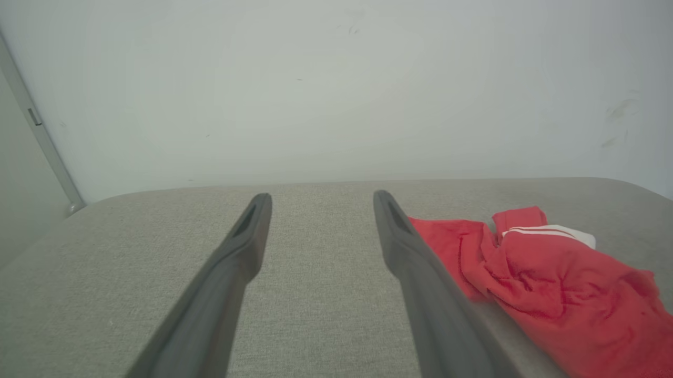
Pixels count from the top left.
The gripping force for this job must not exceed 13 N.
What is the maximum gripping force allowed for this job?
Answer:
13 N
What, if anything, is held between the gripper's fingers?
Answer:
Nothing is held between the gripper's fingers.
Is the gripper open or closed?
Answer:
The gripper is open, with a clear gap between its two fingers.
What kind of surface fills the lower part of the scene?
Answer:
It is a flat, grey surface with a fabric-like texture.
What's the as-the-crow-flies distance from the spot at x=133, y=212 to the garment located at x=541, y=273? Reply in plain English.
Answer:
I get 51.1 centimeters.
